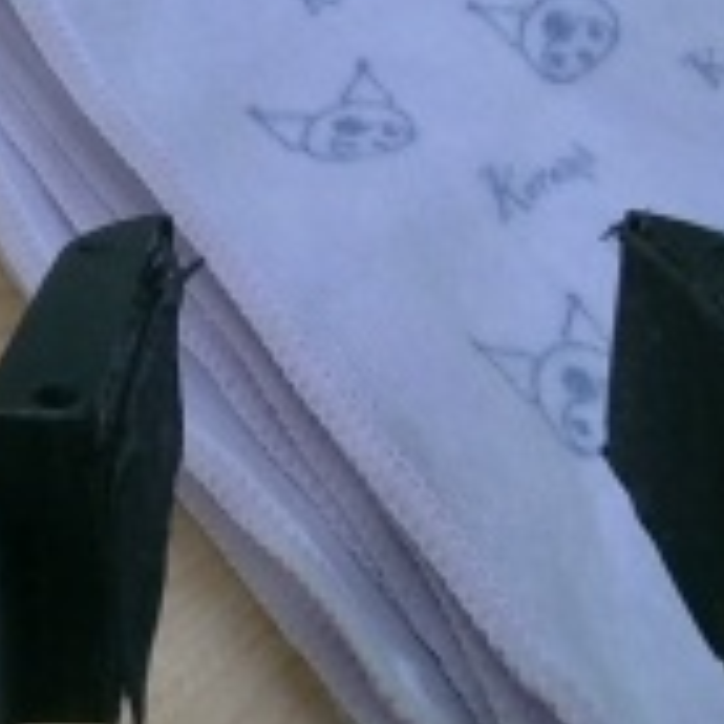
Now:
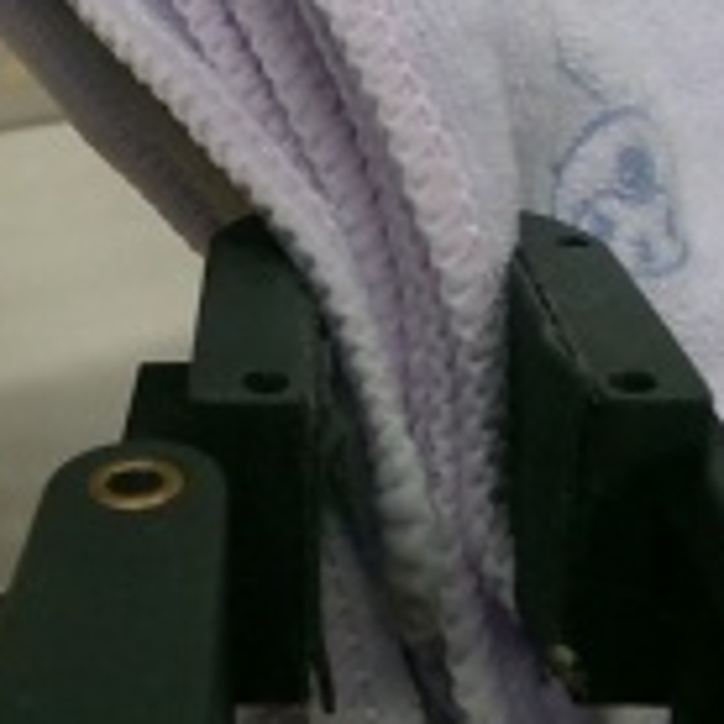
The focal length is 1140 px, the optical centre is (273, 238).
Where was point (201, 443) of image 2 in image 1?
on the gripper
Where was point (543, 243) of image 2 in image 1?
moved
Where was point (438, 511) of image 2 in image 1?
moved
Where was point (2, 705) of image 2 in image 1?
on the gripper
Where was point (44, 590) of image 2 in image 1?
on the gripper
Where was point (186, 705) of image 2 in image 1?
on the gripper
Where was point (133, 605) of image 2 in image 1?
on the gripper
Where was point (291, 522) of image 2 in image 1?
on the gripper
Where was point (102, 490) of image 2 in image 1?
on the gripper
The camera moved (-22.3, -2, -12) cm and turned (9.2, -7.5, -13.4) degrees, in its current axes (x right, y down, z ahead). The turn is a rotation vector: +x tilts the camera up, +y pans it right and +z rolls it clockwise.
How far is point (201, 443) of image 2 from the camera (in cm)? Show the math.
Same point in image 1: it moves with the camera, so can't triangulate
Depth by eye ≈ 7.5 cm
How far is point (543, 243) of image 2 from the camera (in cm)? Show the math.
Same point in image 1: it moved, so can't triangulate
Depth by eye ≈ 9.6 cm
